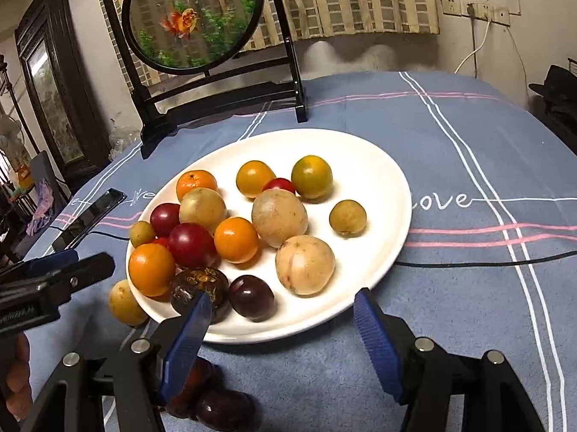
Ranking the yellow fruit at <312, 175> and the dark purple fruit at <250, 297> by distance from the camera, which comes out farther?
the yellow fruit
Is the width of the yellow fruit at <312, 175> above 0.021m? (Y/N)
Y
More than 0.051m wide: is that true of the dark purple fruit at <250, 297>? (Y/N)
N
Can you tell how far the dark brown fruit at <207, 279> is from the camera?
about 0.169m
